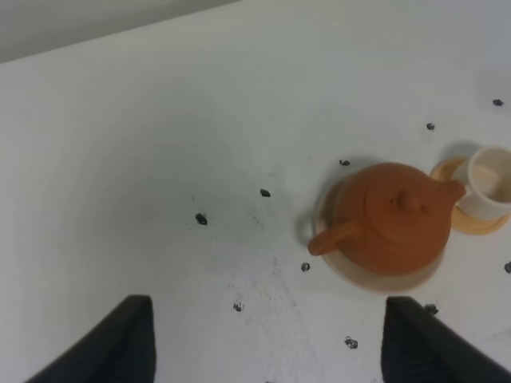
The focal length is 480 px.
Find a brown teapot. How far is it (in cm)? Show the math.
Position in the image: (391, 227)
Edge pixels: (335, 202), (448, 237)
Span in pixels = √((448 - 335)² + (237 - 202)²) = 118 px
Actual span ≈ 8.6 cm
Distance = focal length · actual span / span in pixels = 480 · 8.6 / 118 = 35.0 cm
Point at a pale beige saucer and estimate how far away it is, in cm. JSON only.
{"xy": [465, 223], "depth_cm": 41.7}
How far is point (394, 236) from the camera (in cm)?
34.4
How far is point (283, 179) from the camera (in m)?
0.426
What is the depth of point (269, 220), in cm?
41.2
